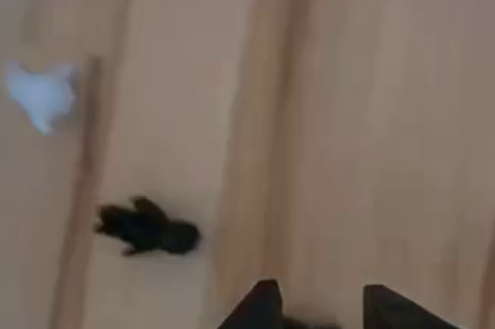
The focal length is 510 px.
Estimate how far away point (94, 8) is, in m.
0.18
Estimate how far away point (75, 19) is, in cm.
17.8
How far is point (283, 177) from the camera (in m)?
0.17
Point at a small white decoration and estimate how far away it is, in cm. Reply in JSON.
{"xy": [41, 92], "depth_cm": 17.7}
